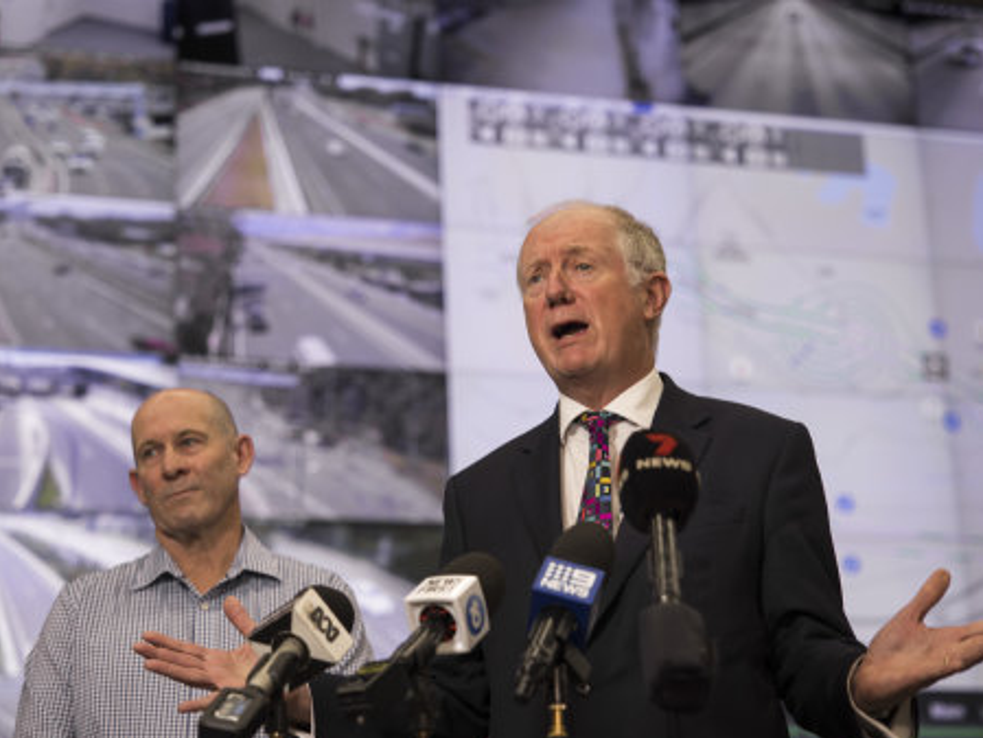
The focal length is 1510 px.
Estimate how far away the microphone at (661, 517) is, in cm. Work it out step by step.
Edge pixels: (654, 430), (677, 713)
Physical size across the view ≈ 32.7 cm
Size in pixels = √((677 - 654)² + (713 - 430)²) = 284 px
Depth = focal length × physical size / size in pixels = 1510 × 32.7 / 284 = 173.9 cm
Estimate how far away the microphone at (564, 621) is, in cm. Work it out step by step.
Edge pixels: (567, 530), (533, 695)
Physical size across the view ≈ 20.5 cm
Size in pixels = √((567 - 533)² + (695 - 530)²) = 168 px
Depth = focal length × physical size / size in pixels = 1510 × 20.5 / 168 = 184.3 cm
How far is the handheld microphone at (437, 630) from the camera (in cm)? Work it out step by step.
Edge pixels: (338, 691), (504, 585)
Physical size across the view ≈ 24.2 cm
Size in pixels = √((504 - 338)² + (691 - 585)²) = 197 px
Depth = focal length × physical size / size in pixels = 1510 × 24.2 / 197 = 185.5 cm
